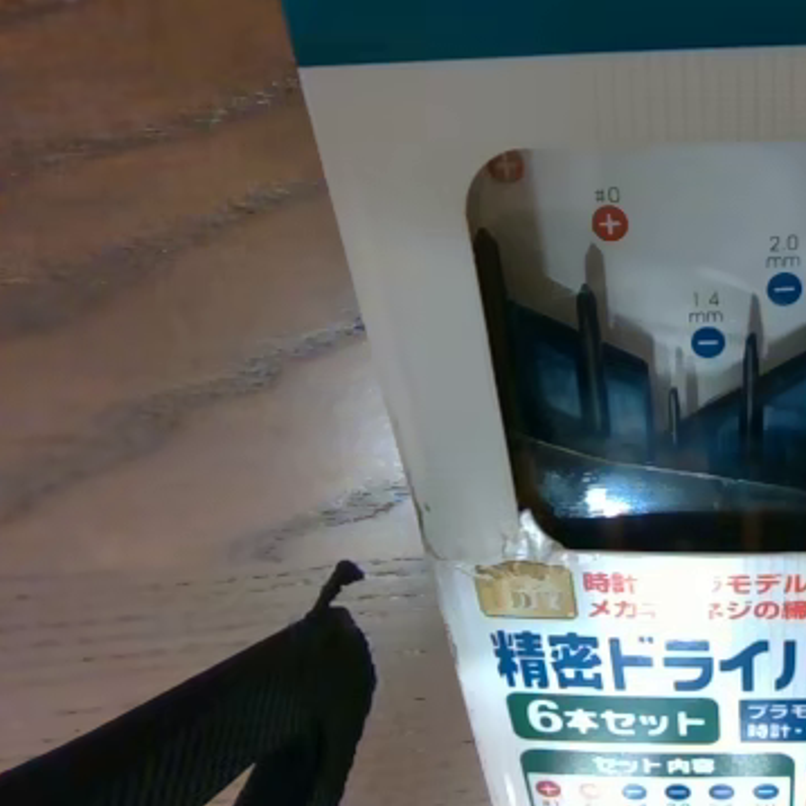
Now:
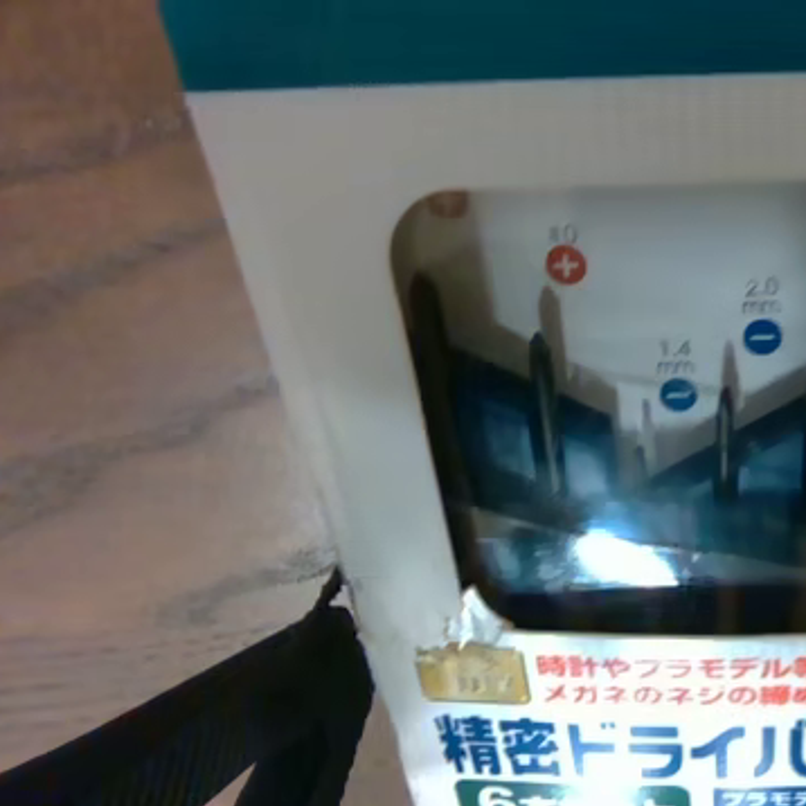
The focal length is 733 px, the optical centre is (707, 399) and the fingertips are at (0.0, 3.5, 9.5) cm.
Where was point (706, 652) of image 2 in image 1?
[734, 568]
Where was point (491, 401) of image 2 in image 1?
[544, 347]
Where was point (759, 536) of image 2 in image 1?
[782, 467]
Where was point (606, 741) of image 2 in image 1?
[644, 655]
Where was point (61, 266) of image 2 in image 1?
[160, 228]
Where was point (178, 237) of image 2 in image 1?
[263, 201]
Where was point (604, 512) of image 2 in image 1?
[643, 445]
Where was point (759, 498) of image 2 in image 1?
[782, 434]
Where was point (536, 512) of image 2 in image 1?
[583, 445]
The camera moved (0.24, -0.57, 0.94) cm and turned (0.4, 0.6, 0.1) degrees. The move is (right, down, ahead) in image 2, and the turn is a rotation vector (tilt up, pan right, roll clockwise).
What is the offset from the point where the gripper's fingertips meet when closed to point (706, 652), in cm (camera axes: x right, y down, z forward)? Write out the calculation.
In image 1: (734, 568)
Lens distortion: small
With the camera's turn undone = (734, 568) rotated by (-0.4, -0.6, -0.1) degrees = (727, 573)
Disparity in y = 573 - 652 = -79 px
Pixels from centre = 573 - 399 = 174 px
Depth = (focal length * move down - pixels from centre * move ahead) / disparity = (733 * (-0.57) - 174 * 0.94) / (-79) = (-417.81 - 163.56) / (-79) = -581.37 / (-79) = 7.4 cm
Right of the camera = (x - centre x) * depth / focal length = (706 - 707) * 7.4 / 733 = 0.0 cm
Down from the camera = (y - centre y) * depth / focal length = (652 - 399) * 7.4 / 733 = 2.6 cm
From the fingertips = (right, down, depth) - fingertips = (0.0, 2.6, 7.4) - (0.0, 3.5, 9.5) = (0.0, -0.9, -2.1) cm
Is that point where the fingertips would close? maybe
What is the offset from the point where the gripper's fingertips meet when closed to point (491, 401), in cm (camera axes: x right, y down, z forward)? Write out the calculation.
In image 1: (544, 347)
Lens distortion: small
With the camera's turn undone = (544, 347) rotated by (-0.4, -0.6, -0.1) degrees = (536, 352)
Disparity in y = 352 - 401 = -49 px
Pixels from centre = 352 - 399 = -47 px
Depth = (focal length * move down - pixels from centre * move ahead) / disparity = (733 * (-0.57) - (-47) * 0.94) / (-49) = (-417.81 - (-44.18)) / (-49) = -373.63 / (-49) = 7.6 cm
Right of the camera = (x - centre x) * depth / focal length = (491 - 707) * 7.6 / 733 = -2.2 cm
Down from the camera = (y - centre y) * depth / focal length = (401 - 399) * 7.6 / 733 = 0.0 cm
From the fingertips = (right, down, depth) - fingertips = (-2.2, 0.0, 7.6) - (0.0, 3.5, 9.5) = (-2.2, -3.5, -1.9) cm
Is that point where the fingertips would close? no
